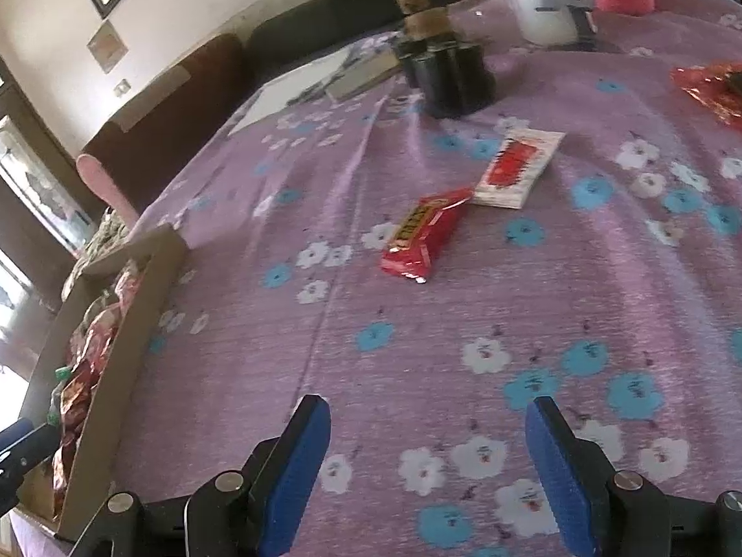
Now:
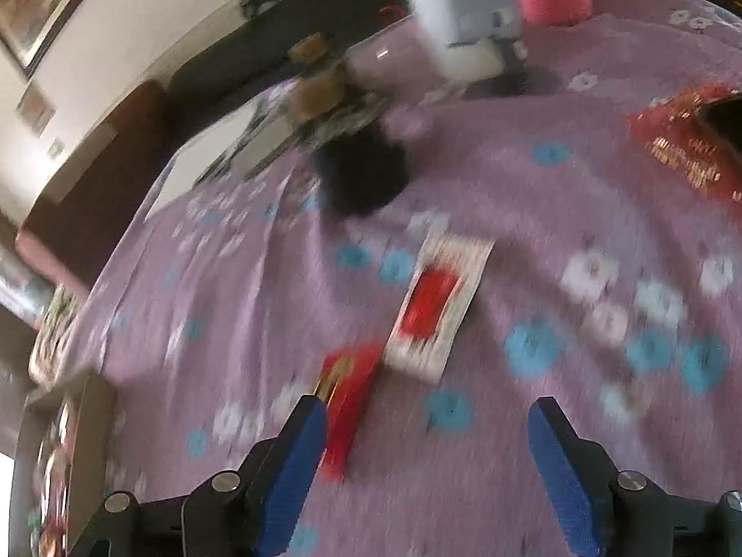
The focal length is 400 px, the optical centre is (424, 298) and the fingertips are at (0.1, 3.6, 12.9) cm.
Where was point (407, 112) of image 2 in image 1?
[496, 57]
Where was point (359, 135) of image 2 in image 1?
[465, 54]
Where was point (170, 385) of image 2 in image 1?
[253, 238]
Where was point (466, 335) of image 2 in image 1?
[540, 185]
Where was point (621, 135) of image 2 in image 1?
[666, 85]
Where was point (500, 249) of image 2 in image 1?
[569, 139]
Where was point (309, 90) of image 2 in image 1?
[429, 16]
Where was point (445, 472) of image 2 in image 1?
[519, 272]
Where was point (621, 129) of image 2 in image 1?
[666, 81]
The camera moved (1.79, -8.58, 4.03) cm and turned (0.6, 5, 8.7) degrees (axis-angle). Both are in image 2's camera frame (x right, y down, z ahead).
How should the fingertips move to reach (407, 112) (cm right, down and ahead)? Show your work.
Same point in image 1: (496, 57)
Lens distortion: too large to triangulate
Depth by eye ≈ 29.7 cm
Right of the camera ≈ -1.3 cm
Down from the camera ≈ -14.9 cm
From the fingertips = (right, down, depth) - fingertips = (-1.3, -14.9, 29.7) - (0.1, 3.6, 12.9) = (-1.4, -18.5, 16.8) cm
Would closing now pinch that exact spot? no
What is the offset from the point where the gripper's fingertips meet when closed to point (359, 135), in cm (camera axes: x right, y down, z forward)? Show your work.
Same point in image 1: (465, 54)
Lens distortion: too large to triangulate
Depth by eye ≈ 22.4 cm
Right of the camera ≈ -3.9 cm
Down from the camera ≈ -9.8 cm
From the fingertips = (right, down, depth) - fingertips = (-3.9, -9.8, 22.4) - (0.1, 3.6, 12.9) = (-4.0, -13.4, 9.5) cm
Would closing now pinch that exact spot? no
